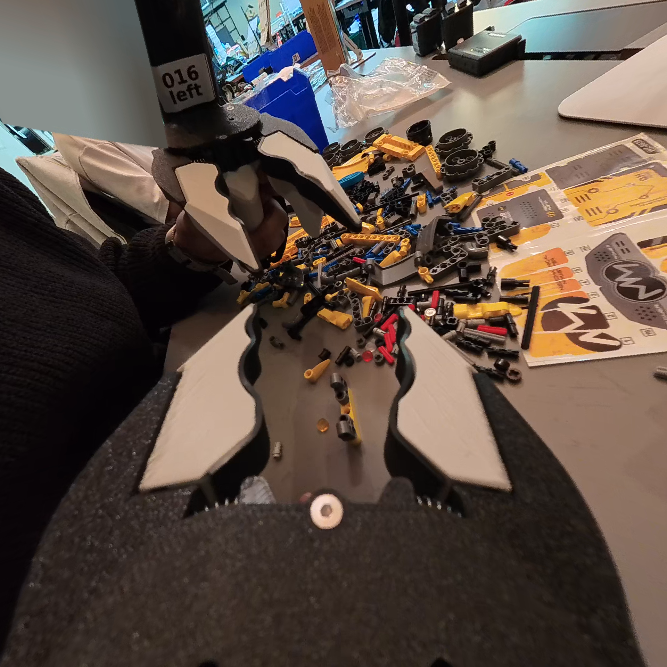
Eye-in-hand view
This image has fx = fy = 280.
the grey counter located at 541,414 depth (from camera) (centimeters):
14
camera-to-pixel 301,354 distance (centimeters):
24
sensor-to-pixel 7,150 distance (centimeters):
302
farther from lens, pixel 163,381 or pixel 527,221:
pixel 527,221
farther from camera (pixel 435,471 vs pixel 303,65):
pixel 303,65
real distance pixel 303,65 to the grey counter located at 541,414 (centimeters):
204
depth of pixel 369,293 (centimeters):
24
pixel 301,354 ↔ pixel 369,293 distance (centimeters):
8
